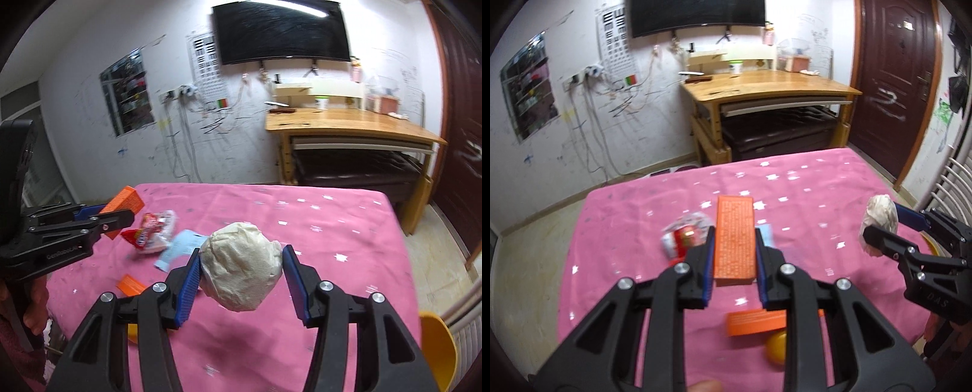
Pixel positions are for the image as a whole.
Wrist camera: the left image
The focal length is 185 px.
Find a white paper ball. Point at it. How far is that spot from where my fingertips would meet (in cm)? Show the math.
Where the fingertips would meet: pixel (243, 256), depth ~ 12.9 cm
White paper ball: pixel (241, 265), depth ~ 10.2 cm
Ahead = object depth - fingertip depth = 10.2 - 12.9 = -2.7 cm
Right of the fingertips ~ -0.1 cm
Down from the fingertips ~ -0.2 cm
Total distance = sqrt(ahead**2 + right**2 + down**2) = sqrt((-2.7)**2 + (-0.1)**2 + (-0.2)**2) = 2.7 cm
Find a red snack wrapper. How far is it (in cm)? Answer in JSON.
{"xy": [151, 233], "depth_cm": 23.5}
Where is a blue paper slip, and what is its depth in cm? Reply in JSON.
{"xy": [178, 248], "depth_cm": 23.2}
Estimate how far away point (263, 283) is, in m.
0.102
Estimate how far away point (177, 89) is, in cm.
123.3
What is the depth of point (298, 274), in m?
0.086
